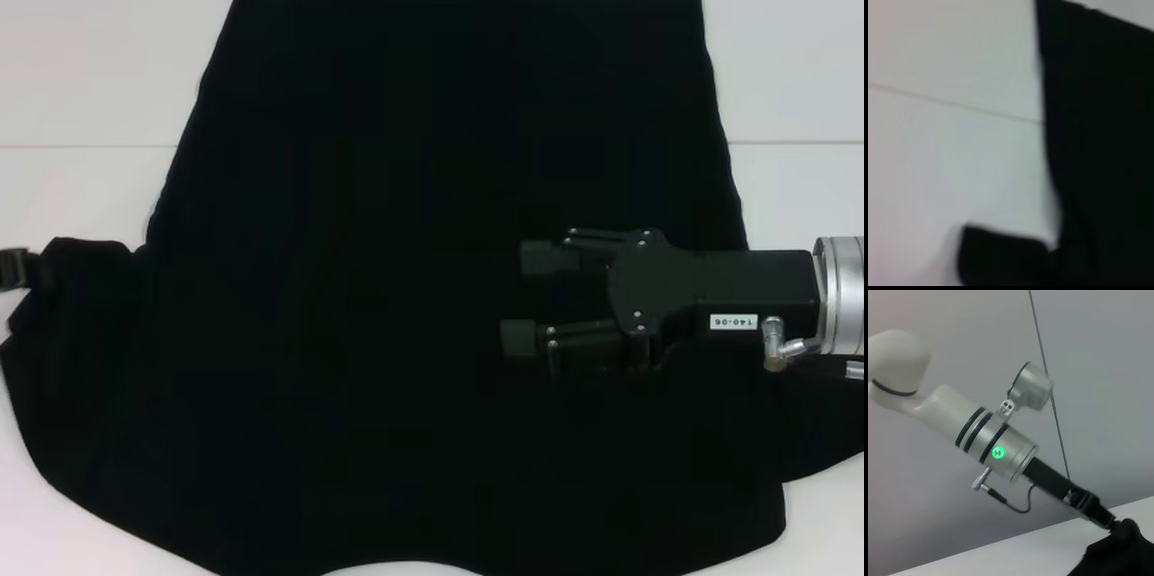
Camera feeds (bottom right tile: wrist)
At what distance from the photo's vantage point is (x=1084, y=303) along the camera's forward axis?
31.06 inches

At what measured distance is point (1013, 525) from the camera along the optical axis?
33.88 inches

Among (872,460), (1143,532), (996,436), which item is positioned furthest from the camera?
(872,460)

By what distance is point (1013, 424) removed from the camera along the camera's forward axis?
2.709 ft

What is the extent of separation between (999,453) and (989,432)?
0.027m

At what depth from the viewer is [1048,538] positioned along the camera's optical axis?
2.389 ft

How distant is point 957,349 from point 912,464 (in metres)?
0.214

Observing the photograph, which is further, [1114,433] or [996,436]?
[1114,433]

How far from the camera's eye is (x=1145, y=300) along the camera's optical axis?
797 mm

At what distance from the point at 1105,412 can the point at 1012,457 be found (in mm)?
370

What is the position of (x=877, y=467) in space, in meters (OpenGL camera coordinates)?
(-0.227, -0.060, -0.808)

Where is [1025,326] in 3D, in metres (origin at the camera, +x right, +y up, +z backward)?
(0.025, 0.183, -0.789)

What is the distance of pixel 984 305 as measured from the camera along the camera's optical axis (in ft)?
2.541

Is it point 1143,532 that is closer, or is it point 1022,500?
point 1143,532

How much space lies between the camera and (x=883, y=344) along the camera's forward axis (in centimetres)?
50.0

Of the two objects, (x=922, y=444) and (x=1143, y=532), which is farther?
(x=922, y=444)

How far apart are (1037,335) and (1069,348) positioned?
0.060 m

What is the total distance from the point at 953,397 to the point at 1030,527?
41.0 cm

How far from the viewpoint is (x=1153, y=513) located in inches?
28.46

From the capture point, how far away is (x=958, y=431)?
0.524 metres

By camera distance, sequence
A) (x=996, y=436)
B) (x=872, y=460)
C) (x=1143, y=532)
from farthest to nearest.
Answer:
(x=872, y=460) > (x=1143, y=532) > (x=996, y=436)

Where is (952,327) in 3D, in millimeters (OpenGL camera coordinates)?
(-97, 175, -778)

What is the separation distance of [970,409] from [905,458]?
12.49 inches
